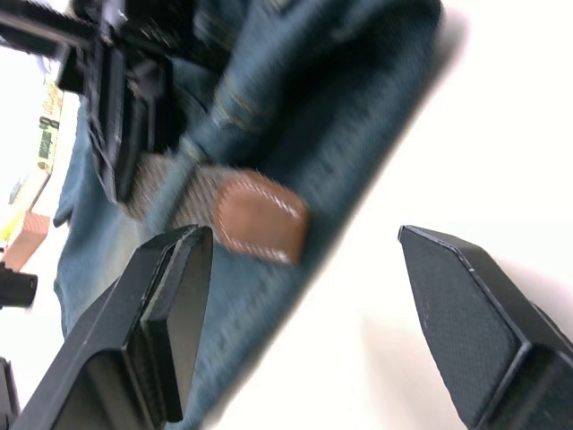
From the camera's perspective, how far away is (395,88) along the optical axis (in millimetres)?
126

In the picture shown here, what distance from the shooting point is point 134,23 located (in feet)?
0.523

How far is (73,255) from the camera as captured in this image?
35.7cm

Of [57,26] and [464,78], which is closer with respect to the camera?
[464,78]

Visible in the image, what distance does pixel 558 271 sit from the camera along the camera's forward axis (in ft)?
0.269

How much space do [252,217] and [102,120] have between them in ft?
0.309

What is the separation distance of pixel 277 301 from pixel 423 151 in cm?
8.0

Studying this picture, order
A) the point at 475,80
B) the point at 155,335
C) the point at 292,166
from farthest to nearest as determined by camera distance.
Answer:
1. the point at 292,166
2. the point at 475,80
3. the point at 155,335

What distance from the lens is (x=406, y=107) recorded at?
12.5 cm

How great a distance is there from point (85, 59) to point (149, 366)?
179 mm

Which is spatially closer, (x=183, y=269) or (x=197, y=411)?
(x=183, y=269)

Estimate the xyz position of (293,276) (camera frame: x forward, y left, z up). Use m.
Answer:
(0.143, -0.004, -0.025)

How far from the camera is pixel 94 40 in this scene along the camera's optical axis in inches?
6.81

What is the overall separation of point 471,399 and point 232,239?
0.316ft

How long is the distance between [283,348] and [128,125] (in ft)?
0.414

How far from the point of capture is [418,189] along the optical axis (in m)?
0.116

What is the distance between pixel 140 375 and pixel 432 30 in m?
0.130

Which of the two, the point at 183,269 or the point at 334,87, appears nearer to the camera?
the point at 183,269

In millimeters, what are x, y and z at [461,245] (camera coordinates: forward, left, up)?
(77, -39, -7)

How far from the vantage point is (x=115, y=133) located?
0.167m

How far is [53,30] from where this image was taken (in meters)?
0.167

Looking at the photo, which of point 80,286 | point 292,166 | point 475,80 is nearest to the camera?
point 475,80

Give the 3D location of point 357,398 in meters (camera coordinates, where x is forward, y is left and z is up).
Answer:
(0.113, -0.024, -0.059)
